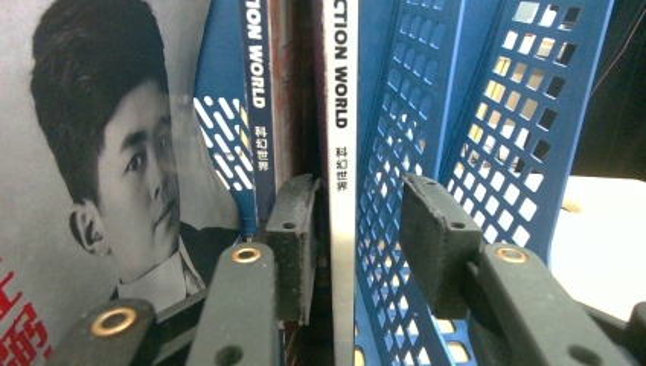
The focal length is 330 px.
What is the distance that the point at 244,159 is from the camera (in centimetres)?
28.6

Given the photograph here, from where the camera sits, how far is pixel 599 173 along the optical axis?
1.457m

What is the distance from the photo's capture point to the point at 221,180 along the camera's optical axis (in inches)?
11.33

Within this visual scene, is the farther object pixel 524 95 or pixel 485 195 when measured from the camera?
pixel 485 195

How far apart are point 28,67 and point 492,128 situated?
0.267 metres

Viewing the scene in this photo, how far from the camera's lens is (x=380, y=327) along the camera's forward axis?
0.782 feet

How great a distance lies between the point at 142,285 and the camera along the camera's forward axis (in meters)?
0.169

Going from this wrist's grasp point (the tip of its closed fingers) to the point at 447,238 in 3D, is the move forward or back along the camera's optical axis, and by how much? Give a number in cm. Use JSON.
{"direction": "back", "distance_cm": 3.7}

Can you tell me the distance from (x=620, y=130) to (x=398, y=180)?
1.646m

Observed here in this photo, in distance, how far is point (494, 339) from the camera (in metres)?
0.065

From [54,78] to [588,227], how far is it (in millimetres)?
558

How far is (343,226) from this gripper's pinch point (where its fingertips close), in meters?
0.041

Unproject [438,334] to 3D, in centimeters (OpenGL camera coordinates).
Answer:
(5.6, -7.4, -16.1)

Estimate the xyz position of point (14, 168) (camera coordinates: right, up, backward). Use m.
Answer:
(-0.090, 0.004, -0.095)

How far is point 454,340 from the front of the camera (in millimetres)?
258

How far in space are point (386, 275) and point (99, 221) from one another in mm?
176

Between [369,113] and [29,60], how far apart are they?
0.219 metres

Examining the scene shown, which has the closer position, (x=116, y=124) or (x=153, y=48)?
(x=116, y=124)

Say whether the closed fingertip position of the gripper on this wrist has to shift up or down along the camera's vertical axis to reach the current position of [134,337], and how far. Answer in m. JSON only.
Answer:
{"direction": "down", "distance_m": 0.017}

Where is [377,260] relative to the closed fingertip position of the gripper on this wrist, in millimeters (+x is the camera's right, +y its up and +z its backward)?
(31, -52, -140)

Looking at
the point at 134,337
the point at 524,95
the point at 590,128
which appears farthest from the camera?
the point at 590,128

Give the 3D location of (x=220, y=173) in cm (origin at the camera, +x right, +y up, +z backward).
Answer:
(-9.1, 0.9, -28.9)

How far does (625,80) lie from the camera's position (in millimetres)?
1247

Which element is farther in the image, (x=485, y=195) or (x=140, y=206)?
(x=485, y=195)

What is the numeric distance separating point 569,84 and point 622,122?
5.187 feet

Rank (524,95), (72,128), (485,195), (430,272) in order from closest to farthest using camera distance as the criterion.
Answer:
(430,272) → (72,128) → (524,95) → (485,195)

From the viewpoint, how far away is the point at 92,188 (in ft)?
0.426
